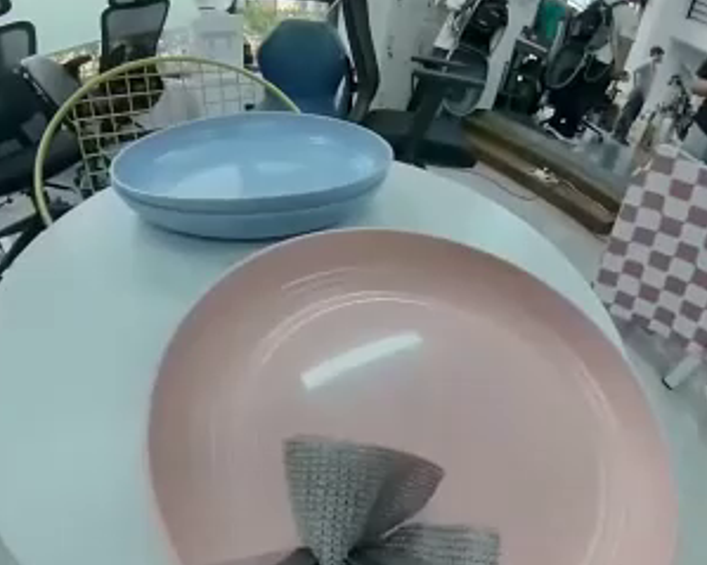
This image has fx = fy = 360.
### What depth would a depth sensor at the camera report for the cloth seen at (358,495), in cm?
8.1 cm.

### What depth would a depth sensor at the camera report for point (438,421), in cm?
17.5 cm.

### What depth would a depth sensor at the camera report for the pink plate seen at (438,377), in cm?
19.9 cm.

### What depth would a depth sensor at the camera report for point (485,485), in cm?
14.9 cm.

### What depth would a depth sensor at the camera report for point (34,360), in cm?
16.5 cm.

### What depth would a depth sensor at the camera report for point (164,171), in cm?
33.2 cm.

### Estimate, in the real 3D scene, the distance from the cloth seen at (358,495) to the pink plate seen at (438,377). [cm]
12.7 cm.

